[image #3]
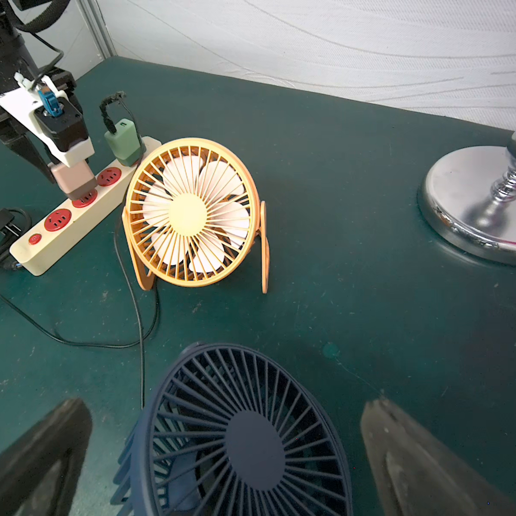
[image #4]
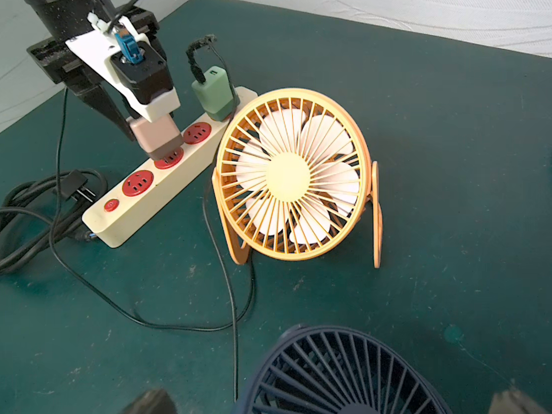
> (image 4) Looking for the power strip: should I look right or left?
left
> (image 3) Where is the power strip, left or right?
left
